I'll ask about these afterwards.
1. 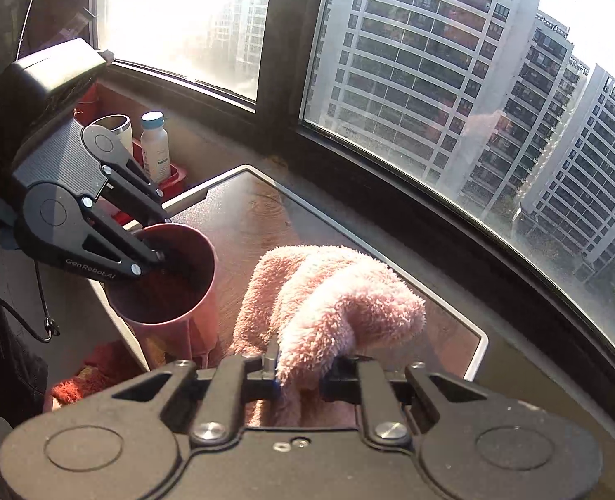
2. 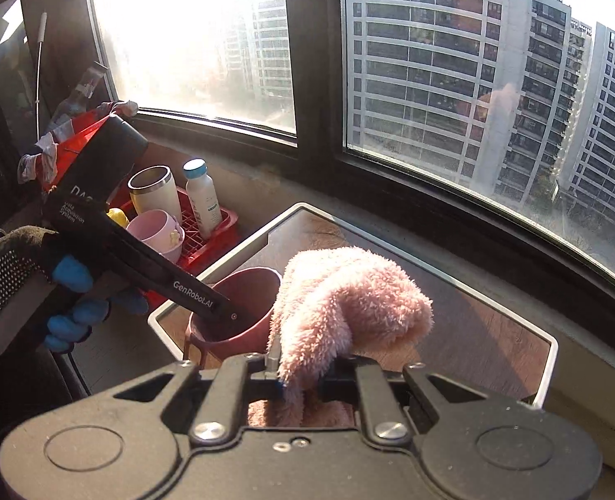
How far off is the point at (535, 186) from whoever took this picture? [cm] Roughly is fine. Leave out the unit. 32
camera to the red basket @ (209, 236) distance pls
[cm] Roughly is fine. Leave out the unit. 55
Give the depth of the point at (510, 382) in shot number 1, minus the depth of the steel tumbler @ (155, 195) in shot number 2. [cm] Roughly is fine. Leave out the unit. -17
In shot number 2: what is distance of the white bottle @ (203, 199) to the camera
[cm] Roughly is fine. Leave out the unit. 51
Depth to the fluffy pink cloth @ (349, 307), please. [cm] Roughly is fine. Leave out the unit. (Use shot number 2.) 11
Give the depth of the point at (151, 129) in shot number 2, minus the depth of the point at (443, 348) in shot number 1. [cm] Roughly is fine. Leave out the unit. 48
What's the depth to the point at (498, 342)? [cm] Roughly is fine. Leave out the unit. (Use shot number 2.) 27
